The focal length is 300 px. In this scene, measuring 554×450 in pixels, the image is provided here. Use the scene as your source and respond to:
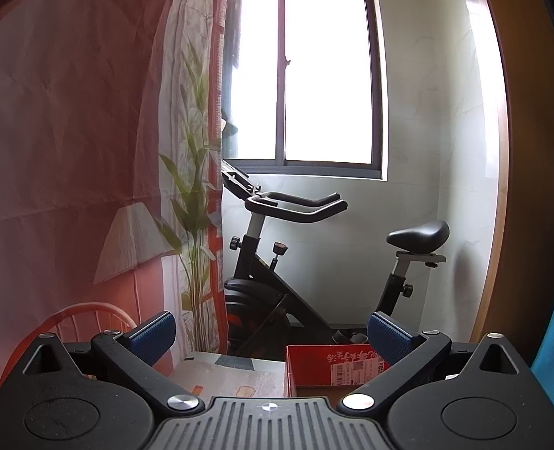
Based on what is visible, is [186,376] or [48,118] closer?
[48,118]

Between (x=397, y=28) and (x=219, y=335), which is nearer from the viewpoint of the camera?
(x=219, y=335)

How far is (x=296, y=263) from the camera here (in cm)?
142.8

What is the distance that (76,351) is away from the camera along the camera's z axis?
7.8 centimetres

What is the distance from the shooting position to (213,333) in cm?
93.9

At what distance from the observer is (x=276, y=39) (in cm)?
143.1

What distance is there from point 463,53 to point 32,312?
1.474 metres

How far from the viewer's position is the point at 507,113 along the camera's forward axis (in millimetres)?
623

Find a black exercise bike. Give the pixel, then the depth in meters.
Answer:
[283, 287], 1.155 meters

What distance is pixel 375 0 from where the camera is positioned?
1.221 m

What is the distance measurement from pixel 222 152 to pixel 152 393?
1617mm

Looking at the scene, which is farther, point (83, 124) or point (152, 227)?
point (152, 227)

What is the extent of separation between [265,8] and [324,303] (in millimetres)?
1692

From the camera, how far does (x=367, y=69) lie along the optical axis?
1.386m

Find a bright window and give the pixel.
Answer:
[328,71]

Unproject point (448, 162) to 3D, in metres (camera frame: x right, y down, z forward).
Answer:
(0.760, -0.287, 1.147)

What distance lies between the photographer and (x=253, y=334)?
1.156 m

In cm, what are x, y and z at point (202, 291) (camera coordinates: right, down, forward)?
(-22.7, 19.9, 87.1)

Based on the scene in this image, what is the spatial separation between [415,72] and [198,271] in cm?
130.7
